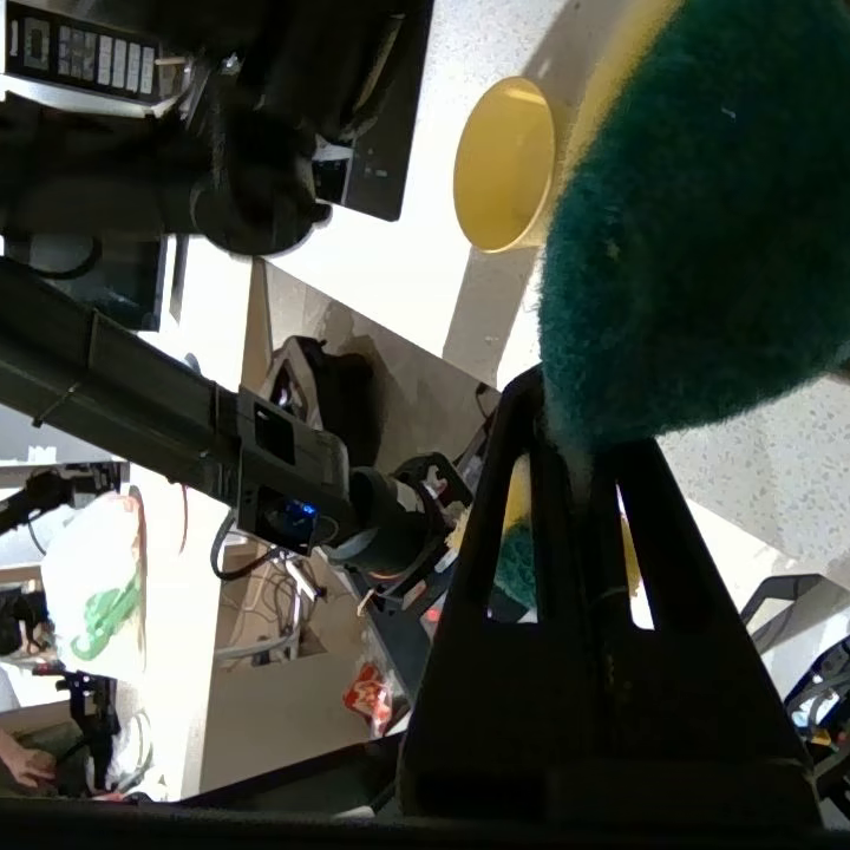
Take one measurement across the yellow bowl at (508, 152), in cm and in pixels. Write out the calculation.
Physical span: about 12.5 cm
Endpoints: (496, 252), (517, 78)
Span in pixels = sqrt((517 - 496)^2 + (252 - 78)^2) = 175 px
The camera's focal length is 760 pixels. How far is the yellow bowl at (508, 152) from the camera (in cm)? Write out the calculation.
Depth = focal length * physical span / span in pixels = 760 * 12.5 / 175 = 54.3 cm
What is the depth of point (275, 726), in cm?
194.8
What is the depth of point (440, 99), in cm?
69.2
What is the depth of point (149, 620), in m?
1.58
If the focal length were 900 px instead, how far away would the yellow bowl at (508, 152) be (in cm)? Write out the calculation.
Depth = focal length * physical span / span in pixels = 900 * 12.5 / 175 = 64.3 cm
